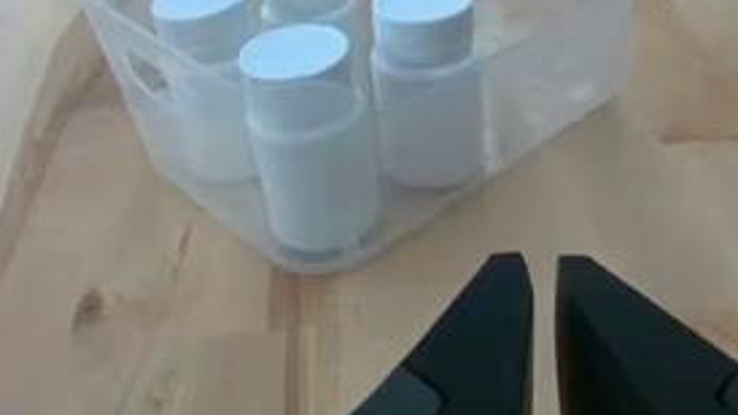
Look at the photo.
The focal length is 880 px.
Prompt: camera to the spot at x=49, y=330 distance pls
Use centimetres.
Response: ~31.0 centimetres

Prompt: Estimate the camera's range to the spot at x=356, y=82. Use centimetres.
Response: ~28.4 centimetres

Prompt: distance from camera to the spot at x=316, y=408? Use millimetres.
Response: ~269 millimetres

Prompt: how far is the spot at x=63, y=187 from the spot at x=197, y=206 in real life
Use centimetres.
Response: ~6.3 centimetres

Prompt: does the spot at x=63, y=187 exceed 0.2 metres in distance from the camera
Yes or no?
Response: Yes

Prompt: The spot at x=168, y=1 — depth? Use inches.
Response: ~12.4 inches

